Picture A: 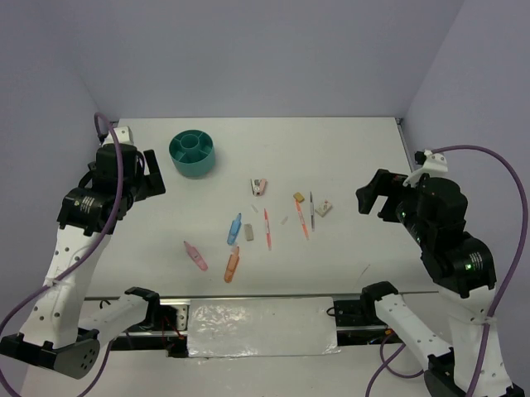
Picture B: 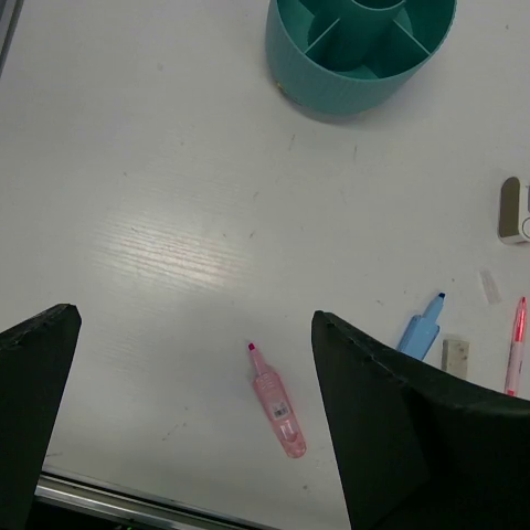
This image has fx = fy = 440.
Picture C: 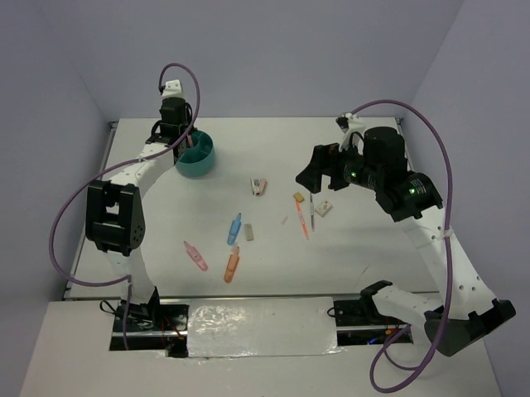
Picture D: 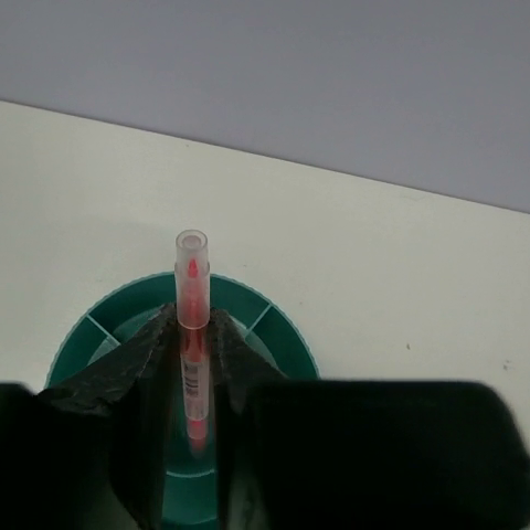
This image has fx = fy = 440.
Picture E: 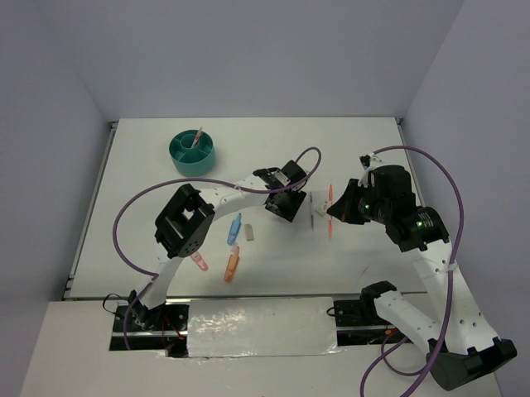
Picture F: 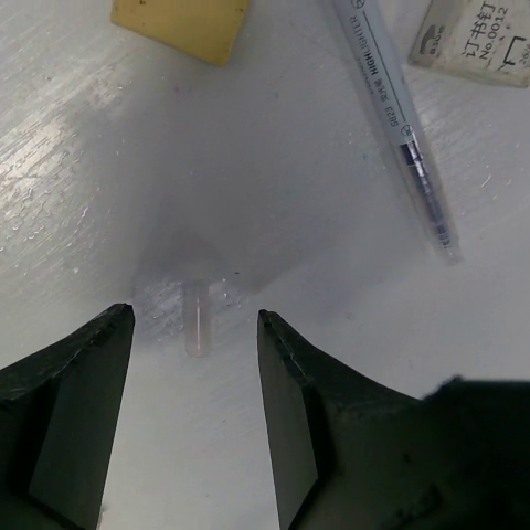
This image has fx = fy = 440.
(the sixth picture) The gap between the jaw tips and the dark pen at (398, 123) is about 4 inches.
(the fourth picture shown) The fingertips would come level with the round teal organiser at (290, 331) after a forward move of 2 inches.
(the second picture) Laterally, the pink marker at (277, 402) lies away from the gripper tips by 3 inches to the right.
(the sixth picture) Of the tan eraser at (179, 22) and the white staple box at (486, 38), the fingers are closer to the tan eraser.
